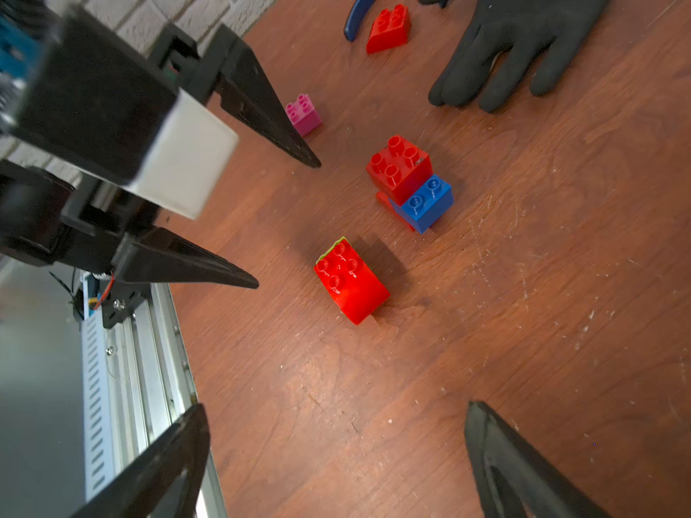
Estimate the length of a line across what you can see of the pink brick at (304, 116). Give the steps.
Physical span ≈ 3.7 cm
Opposite edges: (295, 101), (312, 130)
Span in the image = √((312 - 295)² + (130 - 101)²) = 34 px
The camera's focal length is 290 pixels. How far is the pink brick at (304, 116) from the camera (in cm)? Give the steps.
Distance from the camera = focal length · physical span / span in the image = 290 · 3.7 / 34 = 31.6 cm
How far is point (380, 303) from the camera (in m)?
0.22
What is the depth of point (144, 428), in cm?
27.4
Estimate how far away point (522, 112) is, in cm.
22.5
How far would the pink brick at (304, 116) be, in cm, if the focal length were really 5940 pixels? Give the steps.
Distance from the camera = focal length · physical span / span in the image = 5940 · 3.7 / 34 = 646.4 cm
